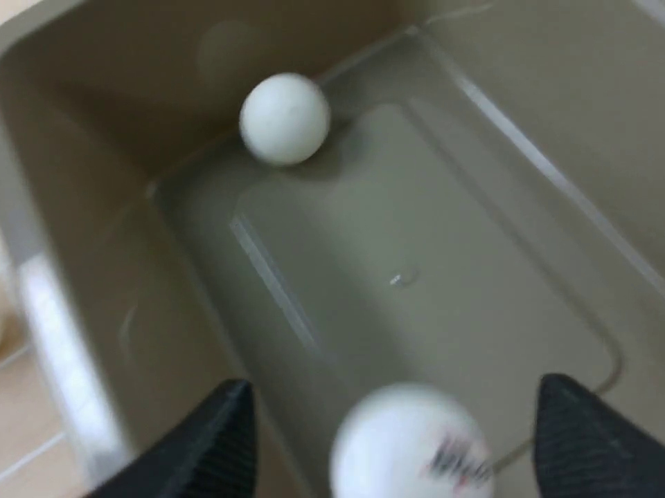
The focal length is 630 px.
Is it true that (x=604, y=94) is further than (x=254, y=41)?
No

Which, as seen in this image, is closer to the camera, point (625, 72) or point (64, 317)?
point (64, 317)

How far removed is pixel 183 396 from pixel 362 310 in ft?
0.29

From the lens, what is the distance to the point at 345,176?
299mm

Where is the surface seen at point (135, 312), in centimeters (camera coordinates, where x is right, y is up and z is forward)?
(-6.8, -2.2, 22.2)

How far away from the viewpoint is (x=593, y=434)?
0.09m

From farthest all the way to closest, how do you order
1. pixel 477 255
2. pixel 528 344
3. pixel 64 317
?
1. pixel 477 255
2. pixel 528 344
3. pixel 64 317

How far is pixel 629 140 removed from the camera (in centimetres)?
24.0

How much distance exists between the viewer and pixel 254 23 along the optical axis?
0.994 ft

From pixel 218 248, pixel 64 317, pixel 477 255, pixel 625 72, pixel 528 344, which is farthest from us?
pixel 218 248

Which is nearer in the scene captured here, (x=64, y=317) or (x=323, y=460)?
(x=64, y=317)

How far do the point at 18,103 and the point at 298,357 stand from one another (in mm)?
149

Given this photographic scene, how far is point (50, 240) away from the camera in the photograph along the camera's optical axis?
0.676 feet

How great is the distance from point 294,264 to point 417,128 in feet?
0.29

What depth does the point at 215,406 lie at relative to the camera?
104 mm

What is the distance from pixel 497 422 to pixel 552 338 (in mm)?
41

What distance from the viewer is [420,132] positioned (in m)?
0.30

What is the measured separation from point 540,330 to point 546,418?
0.15 meters

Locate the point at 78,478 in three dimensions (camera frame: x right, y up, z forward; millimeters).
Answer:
(-103, -94, 263)

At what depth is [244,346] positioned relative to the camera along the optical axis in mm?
271

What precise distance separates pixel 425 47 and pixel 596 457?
0.891ft

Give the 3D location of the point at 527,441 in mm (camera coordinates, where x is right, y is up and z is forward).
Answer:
(74, -73, 232)

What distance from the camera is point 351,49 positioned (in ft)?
1.09
